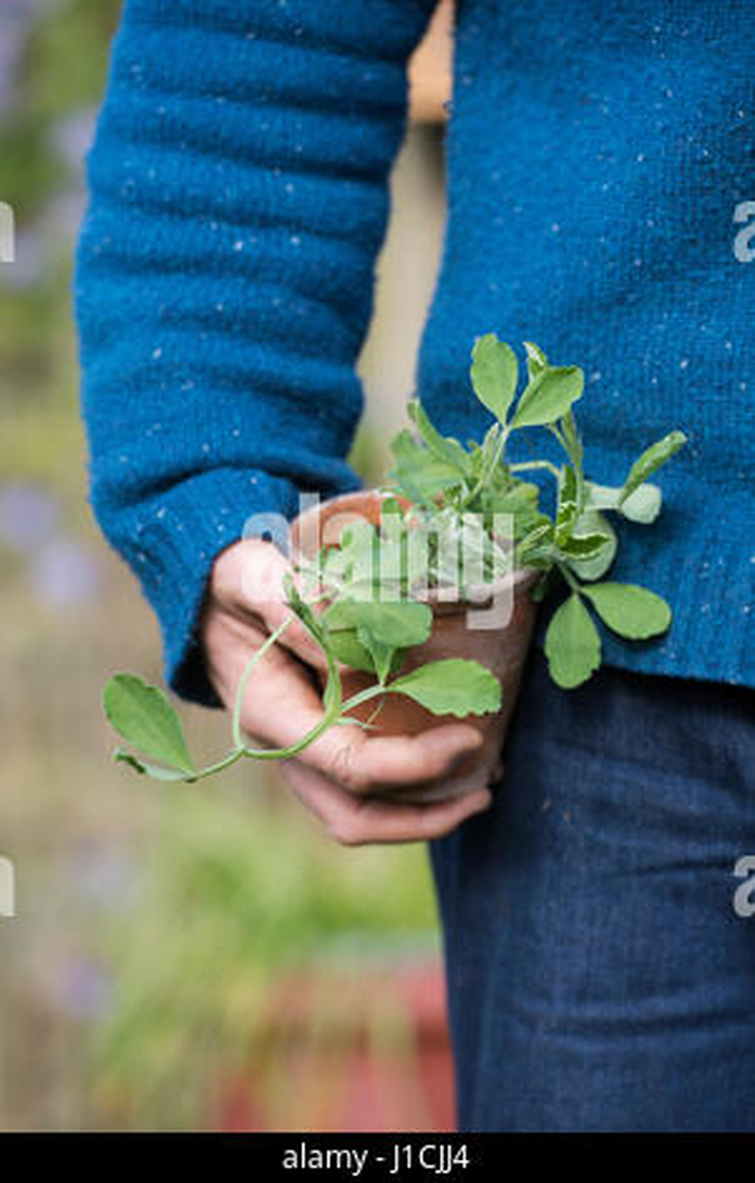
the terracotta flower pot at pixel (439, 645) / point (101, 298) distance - 211 mm
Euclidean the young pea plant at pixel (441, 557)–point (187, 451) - 132 mm
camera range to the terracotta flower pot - 782 mm
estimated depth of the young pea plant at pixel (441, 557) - 763 mm
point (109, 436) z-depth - 861 mm
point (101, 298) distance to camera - 873 mm
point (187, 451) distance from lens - 843 mm
